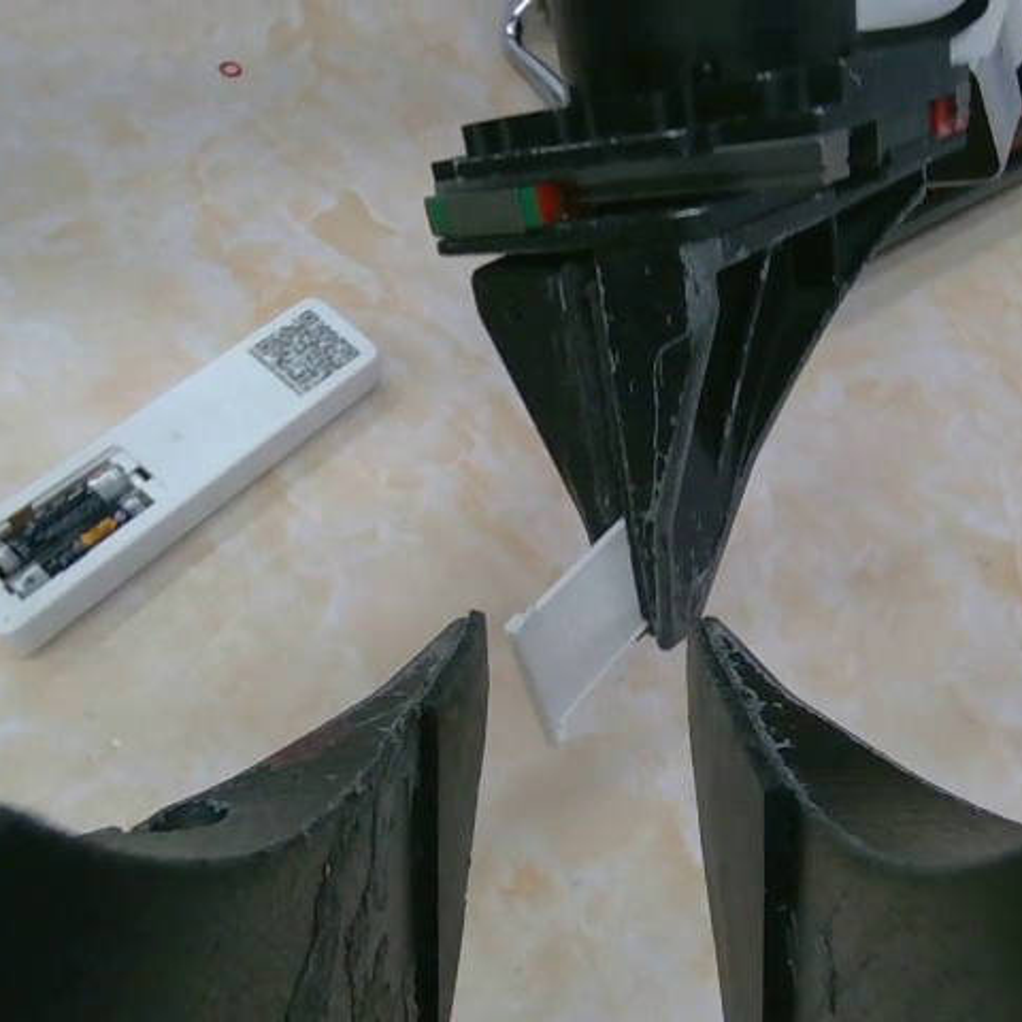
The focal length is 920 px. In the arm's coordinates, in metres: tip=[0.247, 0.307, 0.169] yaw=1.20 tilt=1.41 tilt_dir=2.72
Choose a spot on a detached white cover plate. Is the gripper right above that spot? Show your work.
Detached white cover plate: at (575, 629)
Spot straight below the gripper: (562, 676)
Offset right in the picture ≈ 0.002 m
Offset up in the picture ≈ 0.009 m
Picture right, in the arm's axes = (cos(yaw), sin(yaw)) = (cos(1.20), sin(1.20)) = (0.362, 0.932)
Picture up, in the arm's axes = (-sin(yaw), cos(yaw)) = (-0.932, 0.362)
Move = offset right * picture right + offset up * picture up = 0.002 * (0.362, 0.932) + 0.009 * (-0.932, 0.362) = (-0.008, 0.005) m
Goal = tip + move = (0.247, 0.307) + (-0.008, 0.005) = (0.239, 0.312) m
Distance to move = sqrt((-0.008)^2 + 0.005^2) = 0.009 m
Lined up (within 0.02 m)? 0.009 < 0.02, so yes
